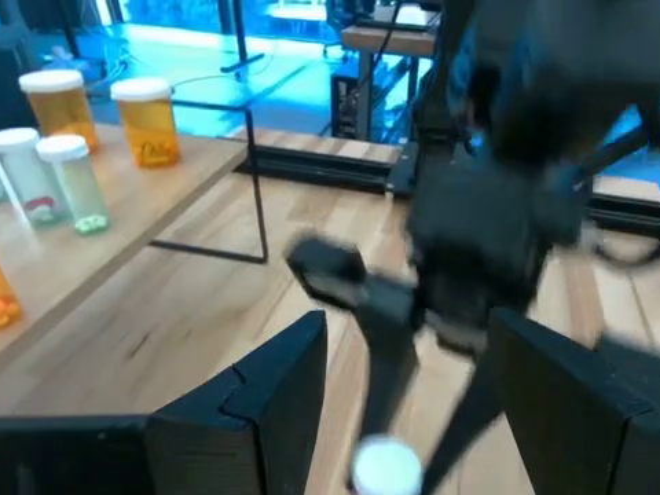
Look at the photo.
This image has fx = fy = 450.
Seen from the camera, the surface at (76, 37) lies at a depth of 155.4in.
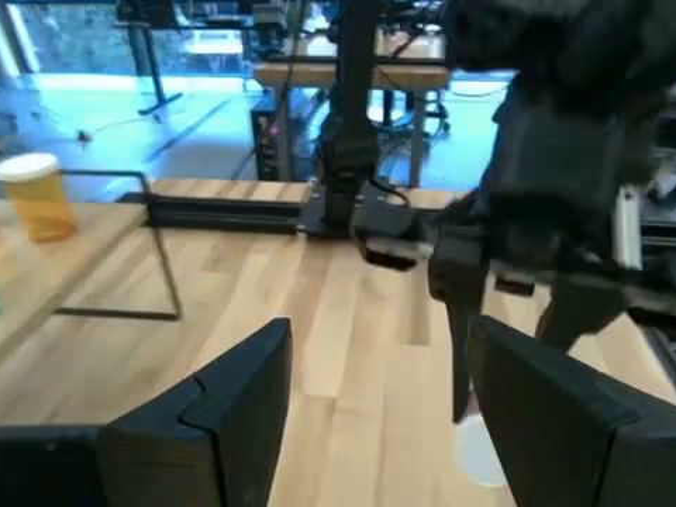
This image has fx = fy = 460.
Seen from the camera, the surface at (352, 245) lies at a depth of 26.4in.
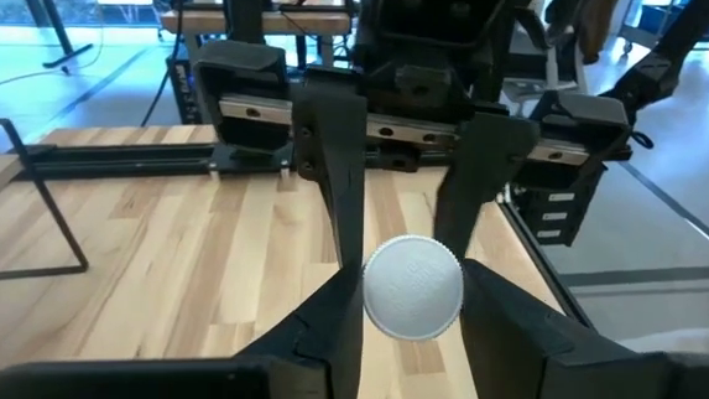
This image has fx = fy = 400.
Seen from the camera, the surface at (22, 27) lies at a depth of 153.5in.
